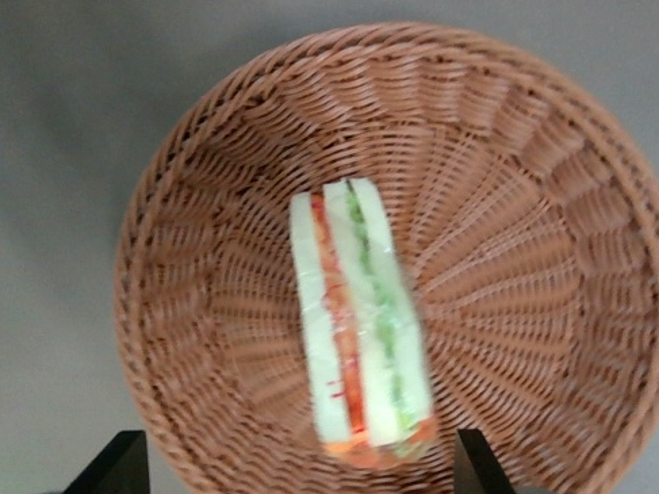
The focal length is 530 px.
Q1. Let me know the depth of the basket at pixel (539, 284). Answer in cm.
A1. From the lens, the basket at pixel (539, 284) is about 28.9 cm away.

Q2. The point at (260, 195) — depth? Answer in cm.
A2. The point at (260, 195) lies at roughly 31.1 cm from the camera.

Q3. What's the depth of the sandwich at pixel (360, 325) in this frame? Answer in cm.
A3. The depth of the sandwich at pixel (360, 325) is 22.4 cm.

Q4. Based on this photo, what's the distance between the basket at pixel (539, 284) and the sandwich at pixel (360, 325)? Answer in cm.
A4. The vector from the basket at pixel (539, 284) to the sandwich at pixel (360, 325) has a length of 12.5 cm.

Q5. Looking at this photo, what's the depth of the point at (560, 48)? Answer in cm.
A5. The camera is separated from the point at (560, 48) by 28.2 cm.

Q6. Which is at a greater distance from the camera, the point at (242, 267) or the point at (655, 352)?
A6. Between the point at (242, 267) and the point at (655, 352), the greater distance from the camera belongs to the point at (242, 267).

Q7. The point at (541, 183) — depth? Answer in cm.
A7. The camera depth at the point at (541, 183) is 28.2 cm.

